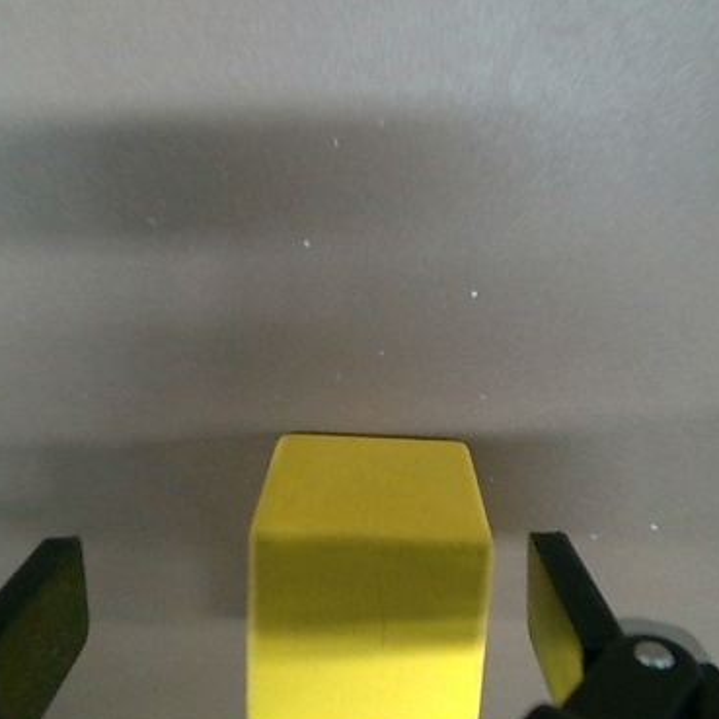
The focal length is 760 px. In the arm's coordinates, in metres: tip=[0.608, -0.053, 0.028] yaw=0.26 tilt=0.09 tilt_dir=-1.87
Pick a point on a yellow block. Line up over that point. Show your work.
Yellow block: at (369, 579)
Where the gripper would land: (307, 554)
Offset right in the picture: about 0.013 m
Offset up in the picture: about 0.000 m
Picture right, in the arm's axes = (cos(yaw), sin(yaw)) = (cos(0.26), sin(0.26)) = (0.966, 0.257)
Picture up, in the arm's axes = (-sin(yaw), cos(yaw)) = (-0.257, 0.966)
Move = offset right * picture right + offset up * picture up = 0.013 * (0.966, 0.257) + 0.000 * (-0.257, 0.966) = (0.013, 0.003) m
Target = tip + move = (0.608, -0.053) + (0.013, 0.003) = (0.621, -0.050) m
Distance to move = sqrt(0.013^2 + 0.003^2) = 0.013 m
Lined up before the move (within 0.02 m)? 0.013 < 0.02, so yes
